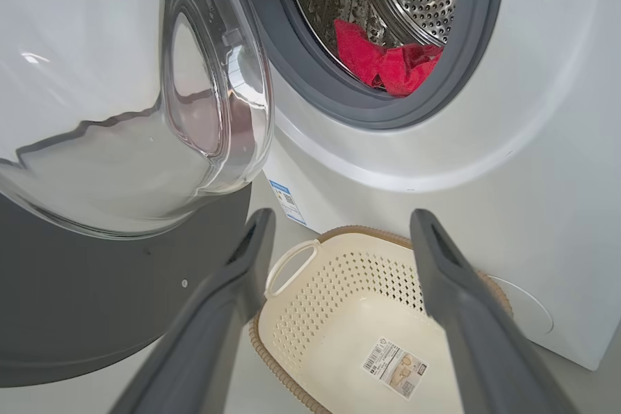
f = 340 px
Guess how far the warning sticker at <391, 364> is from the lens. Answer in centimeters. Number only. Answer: 46.2
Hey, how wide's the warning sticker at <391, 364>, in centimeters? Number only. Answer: 4.9
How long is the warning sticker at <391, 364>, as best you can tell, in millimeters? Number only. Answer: 74
